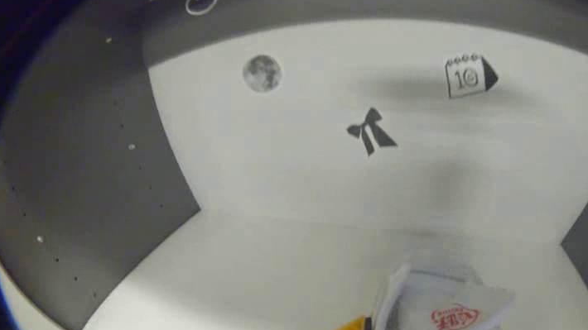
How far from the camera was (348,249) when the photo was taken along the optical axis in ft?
0.832

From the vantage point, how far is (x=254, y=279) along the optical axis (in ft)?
0.768

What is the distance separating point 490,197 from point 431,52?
0.158 metres

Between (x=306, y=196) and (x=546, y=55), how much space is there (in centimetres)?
27.1

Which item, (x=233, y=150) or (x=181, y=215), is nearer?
(x=233, y=150)

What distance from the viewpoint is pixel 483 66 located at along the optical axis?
0.475ft

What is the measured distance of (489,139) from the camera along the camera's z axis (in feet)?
0.557

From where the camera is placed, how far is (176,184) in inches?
13.32

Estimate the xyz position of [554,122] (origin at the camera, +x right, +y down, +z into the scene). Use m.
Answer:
(0.194, -0.054, 0.133)

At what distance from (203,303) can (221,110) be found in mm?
208

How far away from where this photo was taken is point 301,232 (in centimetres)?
29.2

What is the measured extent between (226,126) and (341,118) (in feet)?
0.399

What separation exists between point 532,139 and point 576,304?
19.1 cm

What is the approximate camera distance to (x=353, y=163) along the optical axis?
237 mm

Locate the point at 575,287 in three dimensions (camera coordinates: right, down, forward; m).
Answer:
(0.268, 0.125, 0.119)

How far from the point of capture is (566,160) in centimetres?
13.9

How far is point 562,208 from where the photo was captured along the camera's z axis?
6.21 inches

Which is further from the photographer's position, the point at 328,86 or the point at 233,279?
the point at 233,279

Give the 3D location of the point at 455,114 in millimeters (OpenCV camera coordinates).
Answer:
(118, -50, 174)

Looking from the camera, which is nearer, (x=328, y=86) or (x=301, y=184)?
(x=328, y=86)

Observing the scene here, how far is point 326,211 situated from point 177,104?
0.223 metres
